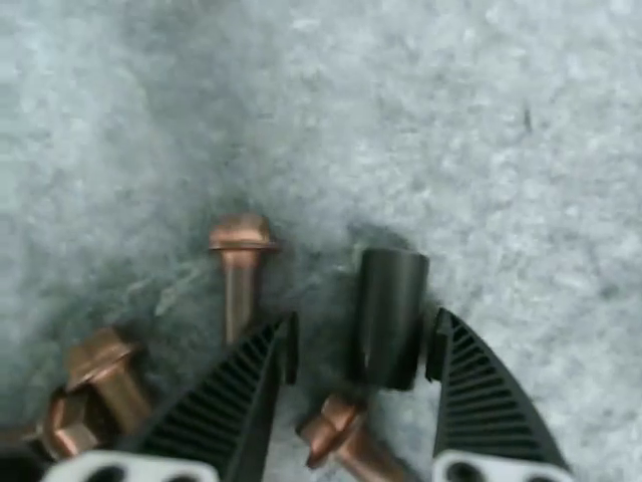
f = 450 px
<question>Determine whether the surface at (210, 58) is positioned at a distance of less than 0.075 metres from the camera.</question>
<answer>no</answer>
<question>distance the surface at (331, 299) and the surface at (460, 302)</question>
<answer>About 0.034 metres apart.</answer>
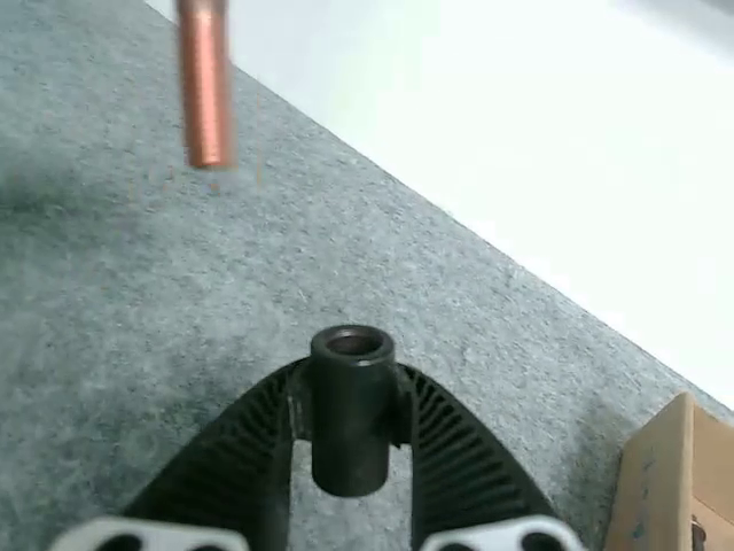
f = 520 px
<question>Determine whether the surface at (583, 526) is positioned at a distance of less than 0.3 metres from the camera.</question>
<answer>yes</answer>
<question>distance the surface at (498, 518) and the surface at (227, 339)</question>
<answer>About 0.179 metres apart.</answer>
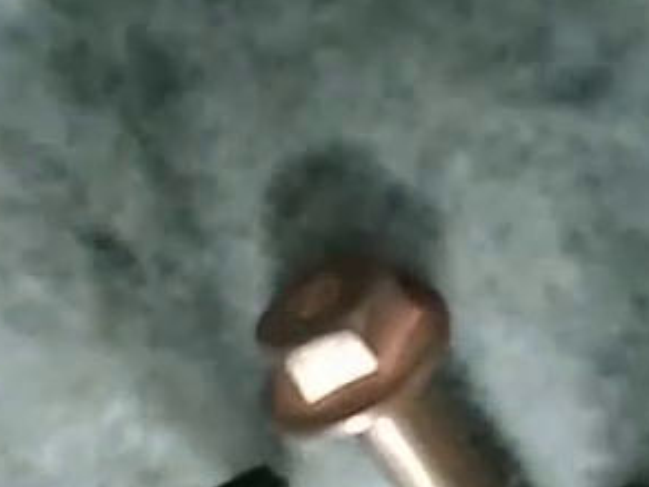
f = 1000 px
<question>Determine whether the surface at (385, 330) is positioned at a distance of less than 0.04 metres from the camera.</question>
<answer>no</answer>
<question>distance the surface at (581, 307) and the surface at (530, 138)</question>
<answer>About 0.019 metres apart.</answer>
